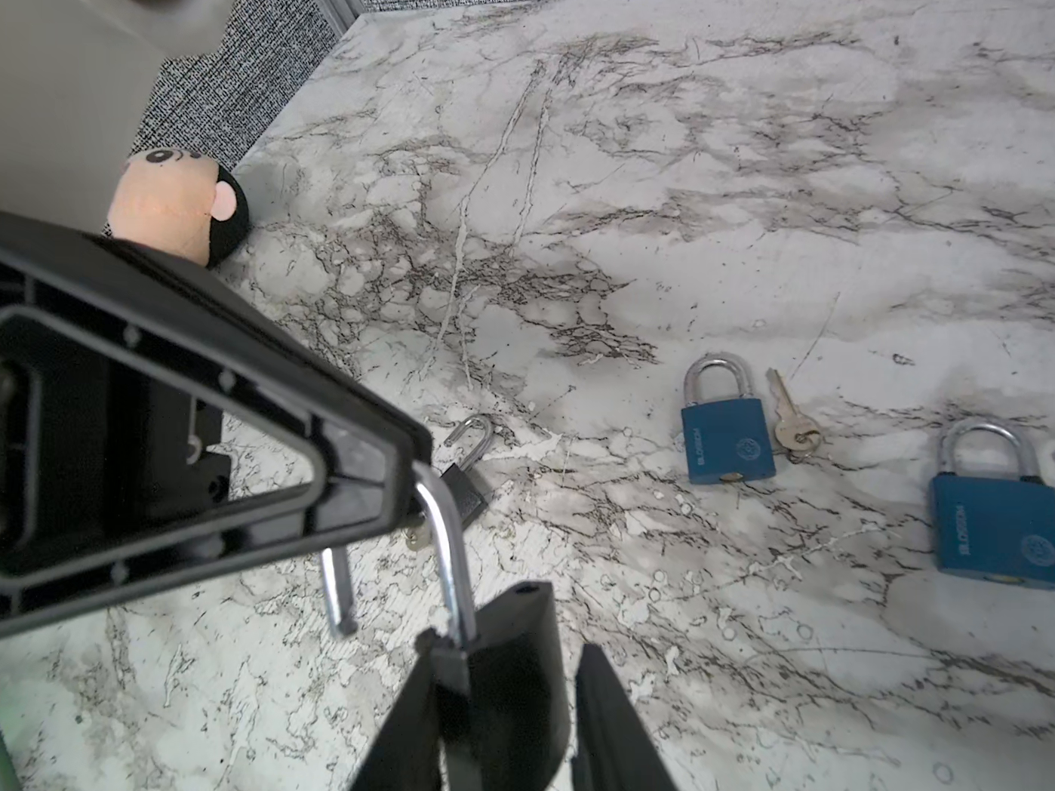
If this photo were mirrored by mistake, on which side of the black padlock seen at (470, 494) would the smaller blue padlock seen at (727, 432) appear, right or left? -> left
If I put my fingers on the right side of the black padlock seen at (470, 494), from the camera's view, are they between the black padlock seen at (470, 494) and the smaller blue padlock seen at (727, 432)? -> yes
